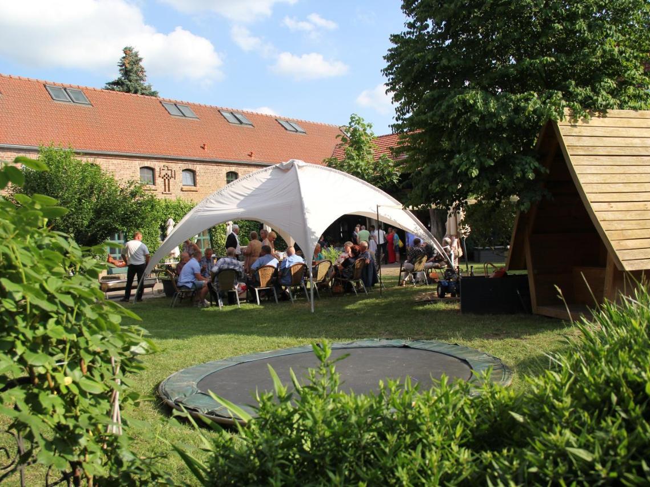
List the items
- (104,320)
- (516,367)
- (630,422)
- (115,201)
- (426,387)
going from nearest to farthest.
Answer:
1. (630,422)
2. (104,320)
3. (426,387)
4. (516,367)
5. (115,201)

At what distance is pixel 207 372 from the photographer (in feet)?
19.8

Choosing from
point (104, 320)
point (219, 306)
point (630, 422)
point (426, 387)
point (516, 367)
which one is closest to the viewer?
point (630, 422)

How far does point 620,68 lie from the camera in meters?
8.98

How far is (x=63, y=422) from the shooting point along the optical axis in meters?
1.83

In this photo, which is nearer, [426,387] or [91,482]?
[91,482]

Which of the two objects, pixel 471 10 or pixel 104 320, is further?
pixel 471 10

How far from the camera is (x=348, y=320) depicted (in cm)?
997

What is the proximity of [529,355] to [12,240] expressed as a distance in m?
5.82

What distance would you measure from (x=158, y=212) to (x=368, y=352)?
23.3 metres

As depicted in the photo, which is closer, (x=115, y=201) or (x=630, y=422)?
(x=630, y=422)

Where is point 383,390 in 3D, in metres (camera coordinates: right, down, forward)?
(0.20, 0.51, 2.03)

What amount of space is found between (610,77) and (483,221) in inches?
119

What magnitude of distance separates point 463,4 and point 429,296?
18.7 ft

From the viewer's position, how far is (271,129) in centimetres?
3649

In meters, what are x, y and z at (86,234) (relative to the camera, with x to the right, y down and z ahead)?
(-8.96, -0.32, 22.20)

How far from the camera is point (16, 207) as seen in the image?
1.94 meters

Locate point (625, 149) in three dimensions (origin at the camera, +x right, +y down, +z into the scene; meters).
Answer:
(4.11, -1.28, 8.03)

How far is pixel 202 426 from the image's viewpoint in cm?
466

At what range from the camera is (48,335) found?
188 cm

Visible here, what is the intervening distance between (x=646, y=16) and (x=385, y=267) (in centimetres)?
1491

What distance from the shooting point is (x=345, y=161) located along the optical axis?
24230 mm

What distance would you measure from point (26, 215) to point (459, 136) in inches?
306
